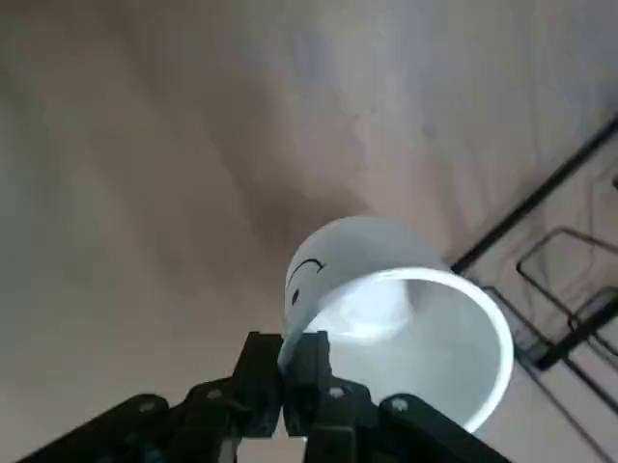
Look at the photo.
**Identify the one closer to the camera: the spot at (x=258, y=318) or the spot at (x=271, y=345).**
the spot at (x=271, y=345)

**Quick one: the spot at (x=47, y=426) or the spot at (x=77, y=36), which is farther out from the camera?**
the spot at (x=47, y=426)

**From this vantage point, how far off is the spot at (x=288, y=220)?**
about 27.4cm

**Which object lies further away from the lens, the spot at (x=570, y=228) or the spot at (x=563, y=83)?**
the spot at (x=570, y=228)

